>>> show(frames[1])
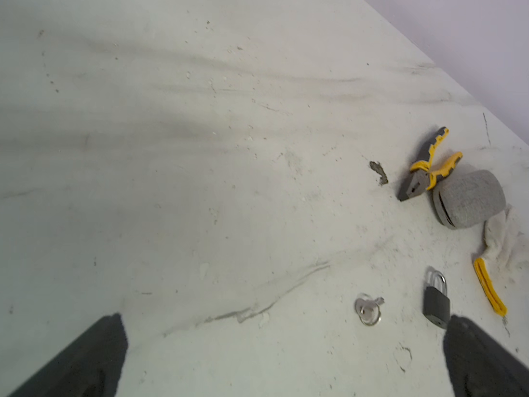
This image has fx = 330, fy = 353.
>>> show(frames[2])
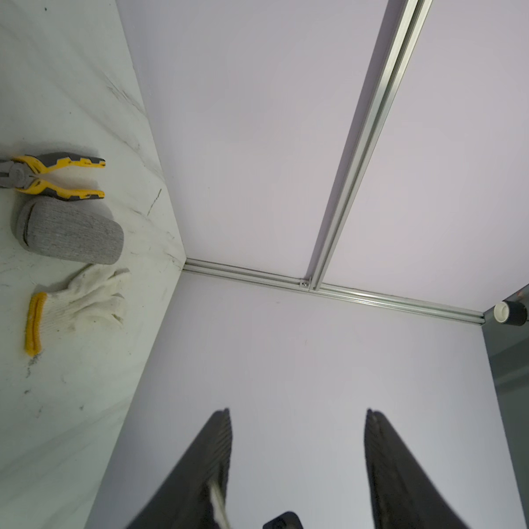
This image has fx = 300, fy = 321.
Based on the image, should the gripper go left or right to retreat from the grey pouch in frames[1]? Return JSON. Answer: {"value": "left"}
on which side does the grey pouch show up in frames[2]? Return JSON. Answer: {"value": "left"}
